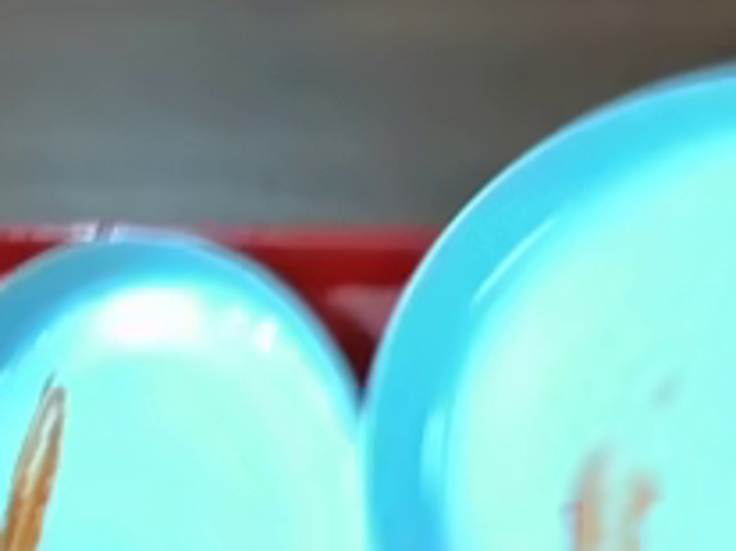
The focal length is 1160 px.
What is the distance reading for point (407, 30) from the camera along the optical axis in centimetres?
37.3

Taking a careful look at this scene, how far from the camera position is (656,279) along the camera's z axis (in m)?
0.31

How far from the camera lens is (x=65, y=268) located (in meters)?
0.38

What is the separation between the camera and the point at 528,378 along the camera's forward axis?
0.31 metres

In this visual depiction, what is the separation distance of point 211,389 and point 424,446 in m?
0.08

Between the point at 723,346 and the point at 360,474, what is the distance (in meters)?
0.09

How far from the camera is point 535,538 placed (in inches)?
12.18

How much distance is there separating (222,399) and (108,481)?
0.05 m

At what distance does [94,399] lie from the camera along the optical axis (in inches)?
15.00

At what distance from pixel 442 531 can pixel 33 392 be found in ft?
0.51

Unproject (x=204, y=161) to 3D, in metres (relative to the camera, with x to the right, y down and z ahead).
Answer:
(-0.056, -0.039, 0.391)

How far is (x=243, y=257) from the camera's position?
365mm

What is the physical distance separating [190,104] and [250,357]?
9.8 cm

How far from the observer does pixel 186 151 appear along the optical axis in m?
0.40

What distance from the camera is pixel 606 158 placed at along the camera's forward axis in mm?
304

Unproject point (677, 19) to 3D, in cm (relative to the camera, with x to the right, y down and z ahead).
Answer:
(8.0, -7.0, 34.1)

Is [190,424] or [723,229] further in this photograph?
[190,424]

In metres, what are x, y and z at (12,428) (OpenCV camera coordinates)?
(-0.124, 0.054, 0.392)

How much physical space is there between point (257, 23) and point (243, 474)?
0.501 feet
